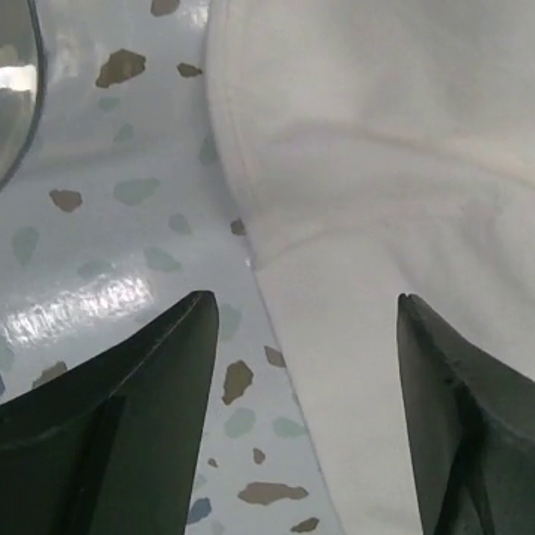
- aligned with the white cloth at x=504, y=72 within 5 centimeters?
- no
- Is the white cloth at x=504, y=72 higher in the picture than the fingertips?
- yes
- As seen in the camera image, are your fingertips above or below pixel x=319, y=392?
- above
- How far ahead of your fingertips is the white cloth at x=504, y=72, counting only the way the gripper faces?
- 12 centimeters
